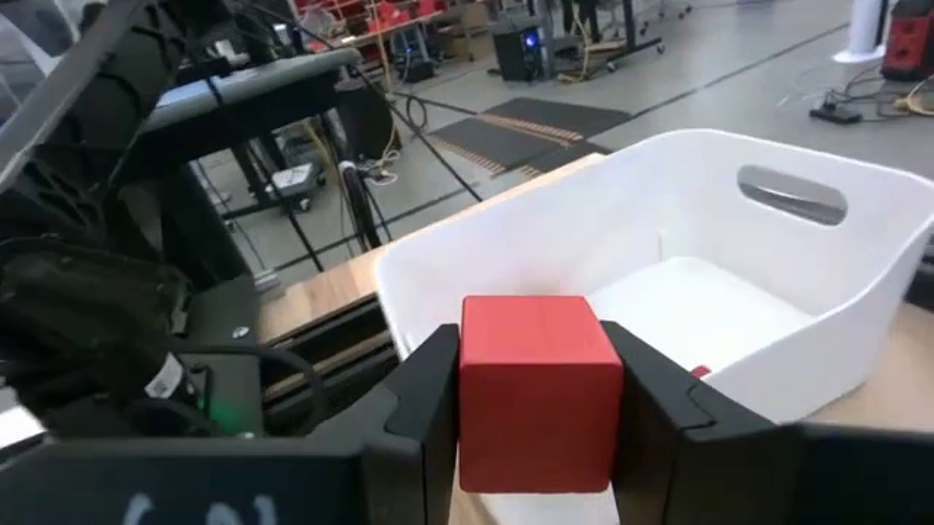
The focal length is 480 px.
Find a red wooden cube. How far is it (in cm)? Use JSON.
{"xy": [539, 393], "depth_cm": 8.2}
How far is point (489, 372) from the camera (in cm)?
8.1
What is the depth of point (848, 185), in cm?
19.0
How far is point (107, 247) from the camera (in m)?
0.21
